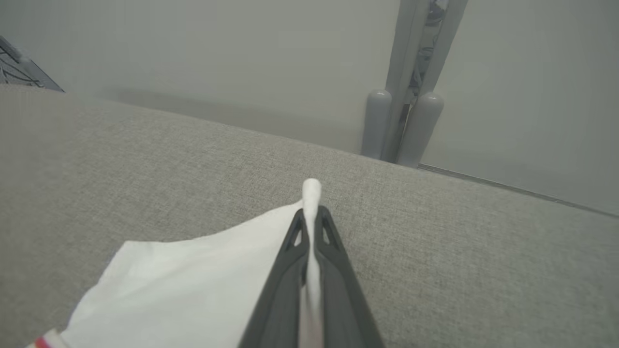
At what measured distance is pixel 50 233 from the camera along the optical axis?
13.5cm

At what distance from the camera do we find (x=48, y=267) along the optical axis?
0.122 m

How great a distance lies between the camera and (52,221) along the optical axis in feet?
0.458

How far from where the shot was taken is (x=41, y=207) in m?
0.150

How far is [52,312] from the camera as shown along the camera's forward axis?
10.6 cm
